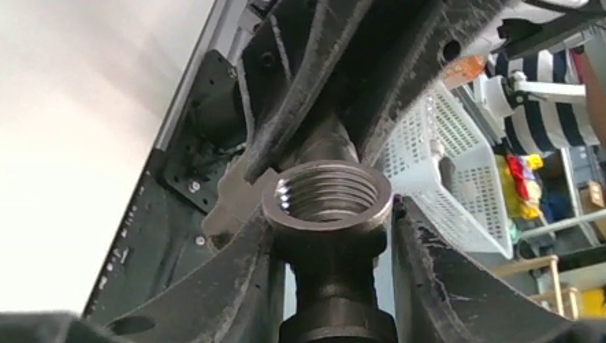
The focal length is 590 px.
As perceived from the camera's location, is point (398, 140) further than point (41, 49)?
Yes

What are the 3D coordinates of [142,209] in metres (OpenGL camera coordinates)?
(-0.143, -0.034, -0.544)

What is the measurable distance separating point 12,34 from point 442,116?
0.83 m

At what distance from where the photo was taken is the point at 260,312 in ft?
0.30

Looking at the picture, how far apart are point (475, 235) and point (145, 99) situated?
0.65 meters

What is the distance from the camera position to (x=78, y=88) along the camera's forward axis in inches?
20.93

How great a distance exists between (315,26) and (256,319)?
0.13 metres

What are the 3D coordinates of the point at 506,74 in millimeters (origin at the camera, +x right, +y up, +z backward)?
(561, 267, -1563)

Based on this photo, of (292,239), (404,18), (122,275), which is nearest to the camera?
(292,239)

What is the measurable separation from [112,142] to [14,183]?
0.10 metres

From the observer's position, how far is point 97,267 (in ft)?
1.61

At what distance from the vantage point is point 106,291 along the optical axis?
0.49 m

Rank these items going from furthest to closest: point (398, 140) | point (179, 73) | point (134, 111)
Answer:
point (398, 140), point (179, 73), point (134, 111)

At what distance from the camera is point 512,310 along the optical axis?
0.08 metres

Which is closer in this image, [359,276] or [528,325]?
[528,325]

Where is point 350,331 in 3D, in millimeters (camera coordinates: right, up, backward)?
(9, -28, -105)

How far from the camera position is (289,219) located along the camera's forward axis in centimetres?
11.6

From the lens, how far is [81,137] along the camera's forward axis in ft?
1.70

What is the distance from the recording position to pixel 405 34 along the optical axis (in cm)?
22.4

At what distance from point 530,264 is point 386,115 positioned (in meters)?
3.25

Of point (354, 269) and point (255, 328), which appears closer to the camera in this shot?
point (255, 328)

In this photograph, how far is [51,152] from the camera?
0.49m

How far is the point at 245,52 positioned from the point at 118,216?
0.33 m
